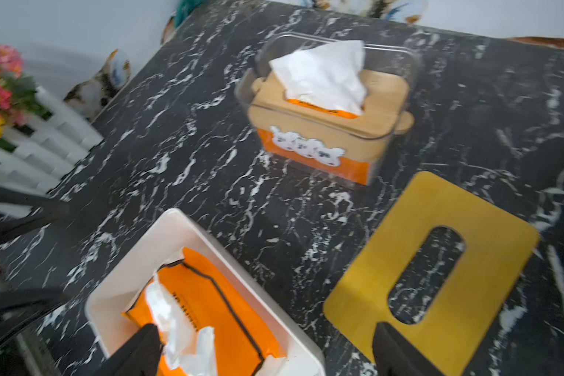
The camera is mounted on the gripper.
The side offset from the fingertips to the tissue @ (318, 73) works out to 0.05 meters right.
Compared with the fingertips, the orange pack @ (205, 294) sits off to the side by 0.06 meters left.
In my own camera frame, to point at the tissue @ (318, 73) I have to go up.
The along-axis distance from the fingertips to the orange pack @ (205, 294) works out to 0.11 meters.
